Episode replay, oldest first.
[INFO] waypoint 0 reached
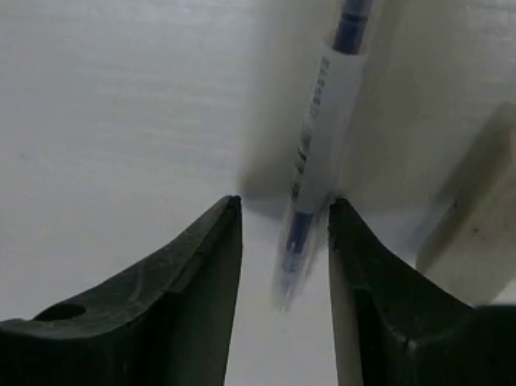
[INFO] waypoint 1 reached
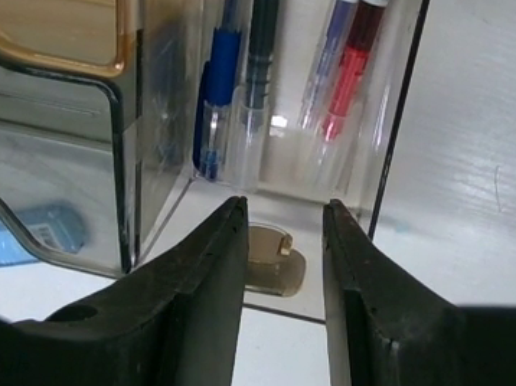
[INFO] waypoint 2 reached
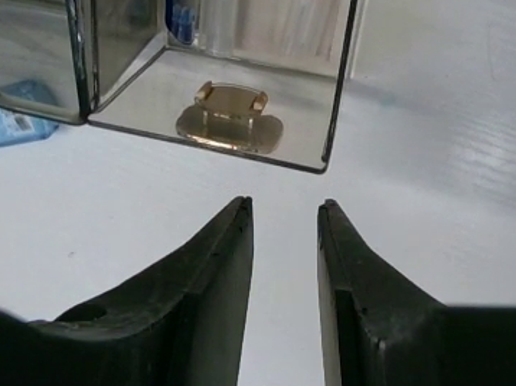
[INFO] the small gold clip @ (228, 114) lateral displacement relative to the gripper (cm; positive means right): -2.2
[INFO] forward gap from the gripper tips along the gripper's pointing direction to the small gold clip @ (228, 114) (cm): 5.6
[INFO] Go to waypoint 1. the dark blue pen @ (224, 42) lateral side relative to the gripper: left
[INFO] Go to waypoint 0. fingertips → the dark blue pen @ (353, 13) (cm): 6.1
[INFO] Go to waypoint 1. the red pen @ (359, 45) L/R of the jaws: right
